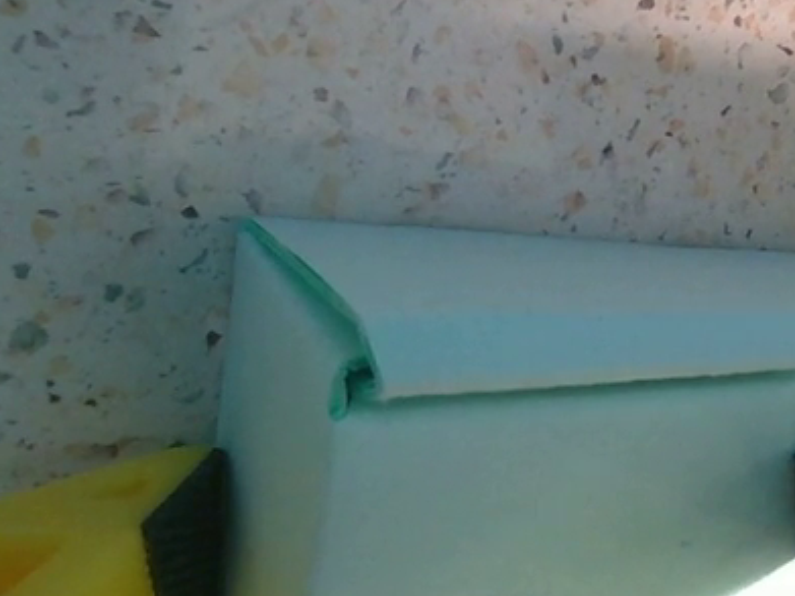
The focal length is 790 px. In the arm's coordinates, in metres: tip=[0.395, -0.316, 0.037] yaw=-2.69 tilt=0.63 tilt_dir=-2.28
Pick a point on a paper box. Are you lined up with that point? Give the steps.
Paper box: pixel (511, 448)
Going straight down, the gripper lands at: (529, 489)
Gap right in the picture ≈ -0.014 m
Gap up in the picture ≈ 0.020 m
Picture right, in the arm's axes = (cos(yaw), sin(yaw)) = (cos(-2.69), sin(-2.69)) = (-0.900, -0.436)
Picture up, in the arm's axes = (-sin(yaw), cos(yaw)) = (0.436, -0.900)
Move = gap right · picture right + gap up · picture up = -0.014 · (-0.900, -0.436) + 0.020 · (0.436, -0.900) = (0.021, -0.012) m
Target = tip + move = (0.395, -0.316) + (0.021, -0.012) = (0.416, -0.328) m
Distance to move = √(0.021² + (-0.012)²) = 0.024 m
Lined up (within 0.02 m)? 0.024 ≥ 0.02, so no
